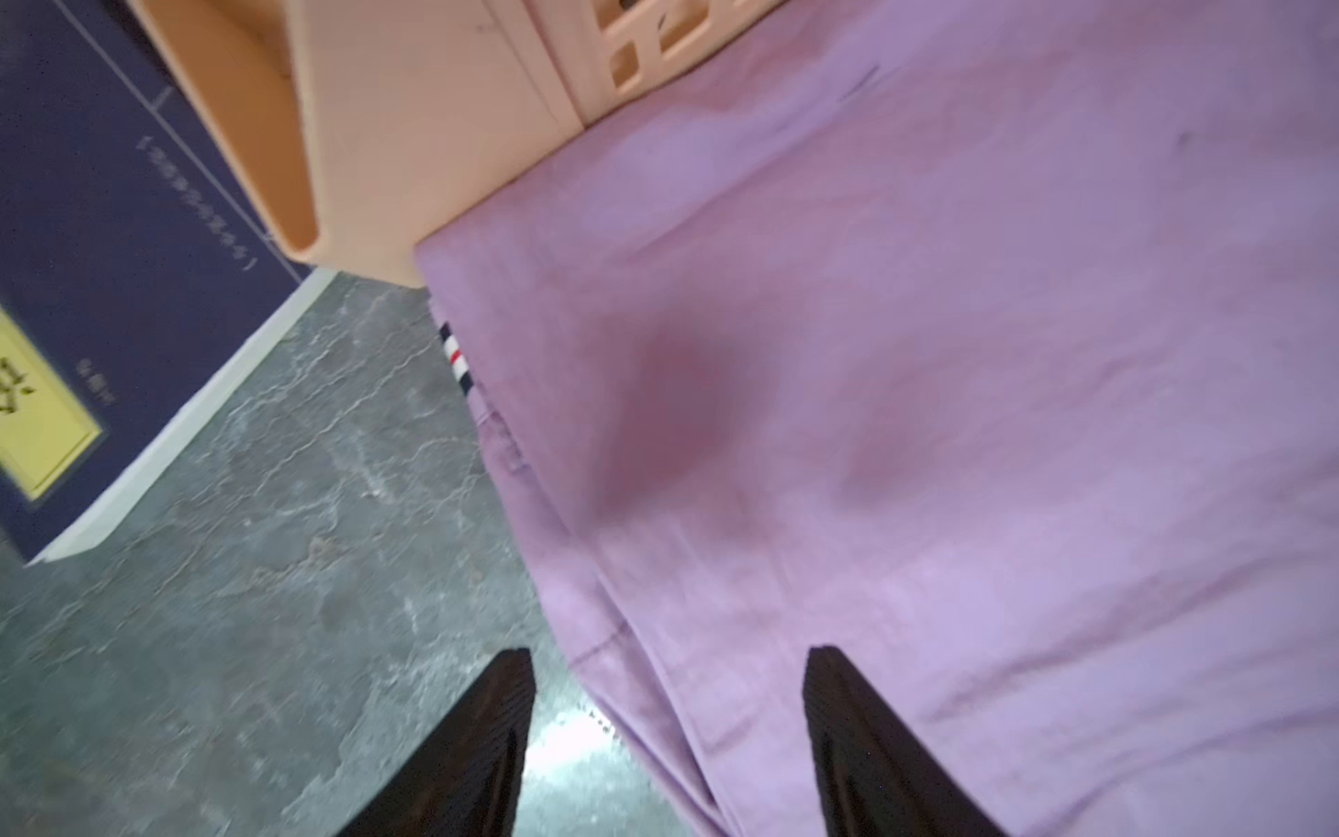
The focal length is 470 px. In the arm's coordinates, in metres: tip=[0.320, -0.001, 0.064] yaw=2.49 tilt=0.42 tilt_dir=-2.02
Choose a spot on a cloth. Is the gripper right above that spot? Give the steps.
Cloth: pixel (895, 323)
Spot straight below the gripper: (674, 610)
Error right in the image ~ 0.054 m
Error up in the image ~ 0.071 m
Image right, in the arm's axes = (cos(yaw), sin(yaw)) = (cos(2.49), sin(2.49)) = (-0.795, 0.606)
Image up, in the arm's axes = (-sin(yaw), cos(yaw)) = (-0.606, -0.795)
Move = error right * image right + error up * image up = 0.054 * (-0.795, 0.606) + 0.071 * (-0.606, -0.795) = (-0.086, -0.024) m
New position = tip + move = (0.320, -0.001) + (-0.086, -0.024) = (0.234, -0.025) m
Length of the move = sqrt((-0.086)**2 + (-0.024)**2) = 0.089 m
Lined up (within 0.02 m)? 0.089 >= 0.02, so no
